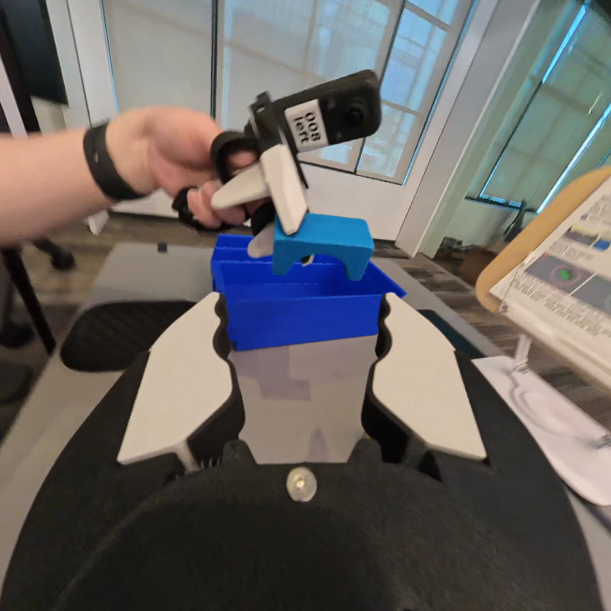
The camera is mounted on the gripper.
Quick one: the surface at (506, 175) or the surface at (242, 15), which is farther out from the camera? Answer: the surface at (506, 175)
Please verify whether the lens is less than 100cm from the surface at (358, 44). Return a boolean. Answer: false
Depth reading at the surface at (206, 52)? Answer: 203cm
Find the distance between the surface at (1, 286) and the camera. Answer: 105cm
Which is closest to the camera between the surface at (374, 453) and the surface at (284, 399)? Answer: the surface at (374, 453)
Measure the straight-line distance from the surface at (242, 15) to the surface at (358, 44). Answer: 103cm
